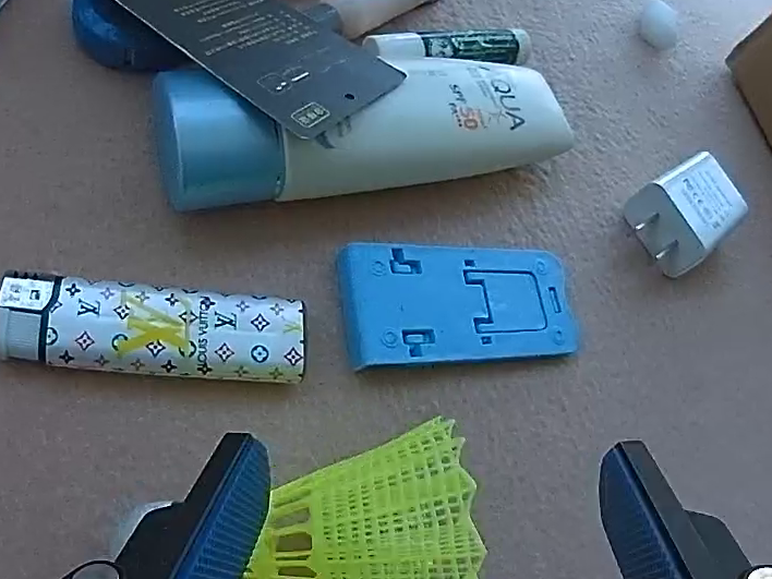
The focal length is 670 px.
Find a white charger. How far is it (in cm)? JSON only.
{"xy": [690, 207], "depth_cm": 24.0}
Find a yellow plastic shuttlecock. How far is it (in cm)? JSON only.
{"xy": [369, 552], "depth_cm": 13.1}
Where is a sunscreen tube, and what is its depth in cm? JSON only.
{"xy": [460, 118], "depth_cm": 20.5}
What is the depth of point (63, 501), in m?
0.14
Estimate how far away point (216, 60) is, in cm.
17.2
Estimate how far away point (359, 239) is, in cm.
20.1
